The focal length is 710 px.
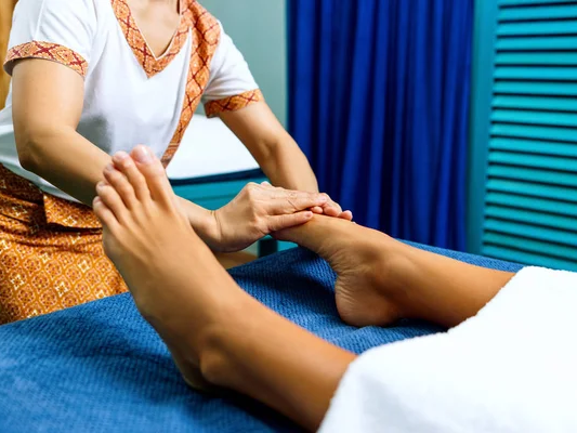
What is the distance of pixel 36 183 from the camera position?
1456 mm

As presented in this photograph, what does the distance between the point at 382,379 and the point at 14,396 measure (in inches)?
17.2

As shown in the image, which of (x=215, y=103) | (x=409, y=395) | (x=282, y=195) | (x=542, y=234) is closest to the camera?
(x=409, y=395)

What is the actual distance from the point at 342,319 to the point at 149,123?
2.04ft

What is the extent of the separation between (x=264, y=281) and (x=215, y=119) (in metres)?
1.51

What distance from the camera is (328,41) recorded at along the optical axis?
261 centimetres

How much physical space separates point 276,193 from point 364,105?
52.5 inches

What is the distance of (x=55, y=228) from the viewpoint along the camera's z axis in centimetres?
148

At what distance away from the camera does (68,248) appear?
4.89 ft

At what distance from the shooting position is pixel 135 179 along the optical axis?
37.7 inches

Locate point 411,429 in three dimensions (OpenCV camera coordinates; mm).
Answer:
(124, 213, 709)

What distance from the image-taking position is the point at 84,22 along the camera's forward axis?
130 centimetres

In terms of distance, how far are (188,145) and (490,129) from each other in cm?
101

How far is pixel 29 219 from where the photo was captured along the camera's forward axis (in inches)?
57.7

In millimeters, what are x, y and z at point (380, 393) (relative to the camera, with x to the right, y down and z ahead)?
(93, 179, 716)

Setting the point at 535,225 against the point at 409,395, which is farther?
the point at 535,225

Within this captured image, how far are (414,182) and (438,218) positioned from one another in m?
0.15

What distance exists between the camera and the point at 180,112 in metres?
1.54

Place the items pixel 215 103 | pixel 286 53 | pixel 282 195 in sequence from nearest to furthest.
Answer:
1. pixel 282 195
2. pixel 215 103
3. pixel 286 53

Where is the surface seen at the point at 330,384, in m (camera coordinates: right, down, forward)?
(0.04, 0.18, 0.74)

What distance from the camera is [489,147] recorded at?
2404mm

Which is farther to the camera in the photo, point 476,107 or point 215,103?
point 476,107

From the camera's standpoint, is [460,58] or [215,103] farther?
[460,58]
